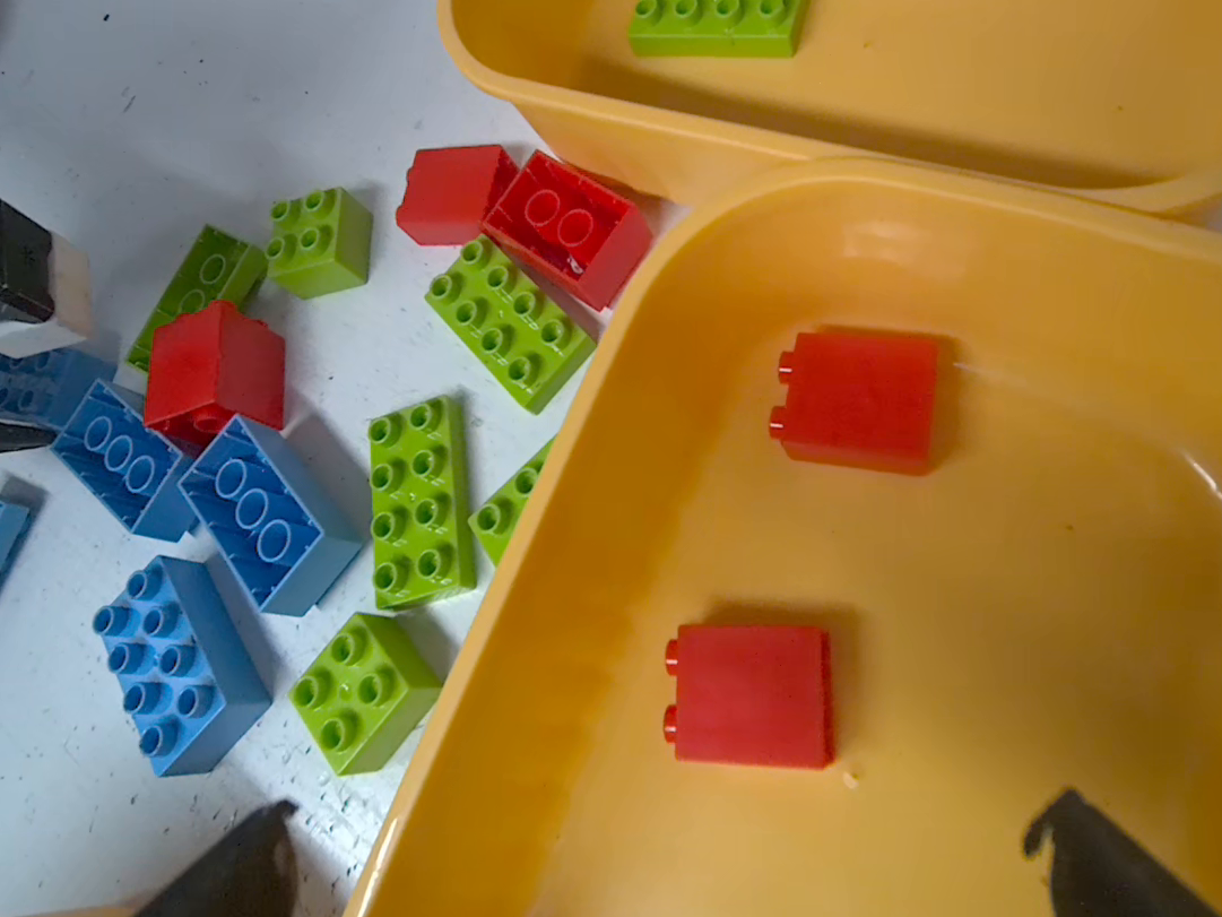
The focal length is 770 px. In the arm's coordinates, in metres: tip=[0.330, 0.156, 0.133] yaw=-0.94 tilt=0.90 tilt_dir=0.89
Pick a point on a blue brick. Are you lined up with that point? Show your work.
Blue brick: at (176, 658)
Going straight down, the gripper lands at: (808, 789)
Error right in the picture: about -0.200 m
Error up in the picture: about 0.036 m
Picture right, in the arm's axes = (cos(yaw), sin(yaw)) = (cos(-0.94), sin(-0.94)) = (0.590, -0.808)
Picture up, in the arm's axes = (-sin(yaw), cos(yaw)) = (0.808, 0.590)
Move = error right * picture right + error up * picture up = -0.200 * (0.590, -0.808) + 0.036 * (0.808, 0.590) = (-0.089, 0.183) m
Target = tip + move = (0.330, 0.156) + (-0.089, 0.183) = (0.241, 0.339) m
Distance to move = sqrt((-0.089)^2 + 0.183^2) = 0.203 m
Lined up (within 0.02 m)? 0.203 >= 0.02, so no
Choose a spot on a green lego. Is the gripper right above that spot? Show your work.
Green lego: at (509, 323)
Going straight down, the gripper lands at: (808, 789)
Error right in the picture: about -0.092 m
Error up in the picture: about 0.138 m
Picture right, in the arm's axes = (cos(yaw), sin(yaw)) = (cos(-0.94), sin(-0.94)) = (0.590, -0.808)
Picture up, in the arm's axes = (-sin(yaw), cos(yaw)) = (0.808, 0.590)
Move = error right * picture right + error up * picture up = -0.092 * (0.590, -0.808) + 0.138 * (0.808, 0.590) = (0.057, 0.156) m
Target = tip + move = (0.330, 0.156) + (0.057, 0.156) = (0.387, 0.312) m
Distance to move = sqrt(0.057^2 + 0.156^2) = 0.166 m
Lined up (within 0.02 m)? 0.166 >= 0.02, so no
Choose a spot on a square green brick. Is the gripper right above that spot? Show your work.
Square green brick: at (320, 225)
Going straight down, the gripper lands at: (808, 789)
Error right in the picture: about -0.171 m
Error up in the picture: about 0.186 m
Picture right, in the arm's axes = (cos(yaw), sin(yaw)) = (cos(-0.94), sin(-0.94)) = (0.590, -0.808)
Picture up, in the arm's axes = (-sin(yaw), cos(yaw)) = (0.808, 0.590)
Move = error right * picture right + error up * picture up = -0.171 * (0.590, -0.808) + 0.186 * (0.808, 0.590) = (0.049, 0.248) m
Target = tip + move = (0.330, 0.156) + (0.049, 0.248) = (0.379, 0.404) m
Distance to move = sqrt(0.049^2 + 0.248^2) = 0.253 m
Lined up (within 0.02 m)? 0.253 >= 0.02, so no
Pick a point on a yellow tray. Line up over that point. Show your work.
Yellow tray: at (1171, 597)
Going straight down, the gripper lands at: (808, 789)
Error right in the picture: about 0.092 m
Error up in the picture: about 0.039 m
Picture right, in the arm's axes = (cos(yaw), sin(yaw)) = (cos(-0.94), sin(-0.94)) = (0.590, -0.808)
Picture up, in the arm's axes = (-sin(yaw), cos(yaw)) = (0.808, 0.590)
Move = error right * picture right + error up * picture up = 0.092 * (0.590, -0.808) + 0.039 * (0.808, 0.590) = (0.086, -0.051) m
Target = tip + move = (0.330, 0.156) + (0.086, -0.051) = (0.416, 0.105) m
Distance to move = sqrt(0.086^2 + (-0.051)^2) = 0.100 m
Lined up before moving (within 0.02 m)? 0.100 >= 0.02, so no
